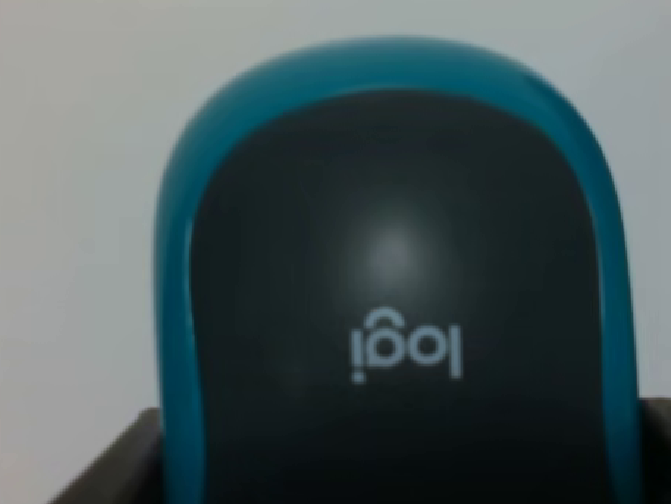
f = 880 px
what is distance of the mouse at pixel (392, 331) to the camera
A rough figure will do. 10cm
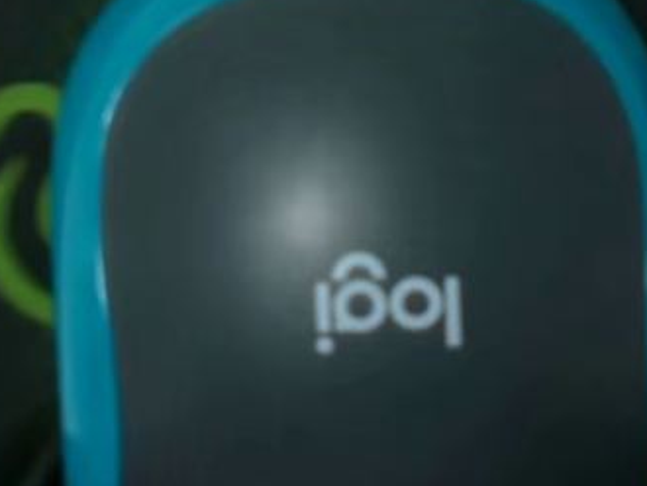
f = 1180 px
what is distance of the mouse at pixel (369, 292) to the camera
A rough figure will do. 10cm
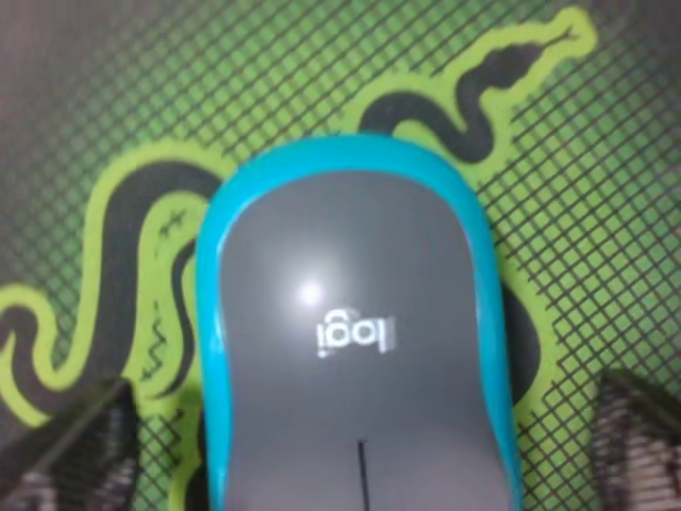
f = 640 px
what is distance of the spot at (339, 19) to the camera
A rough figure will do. 14cm
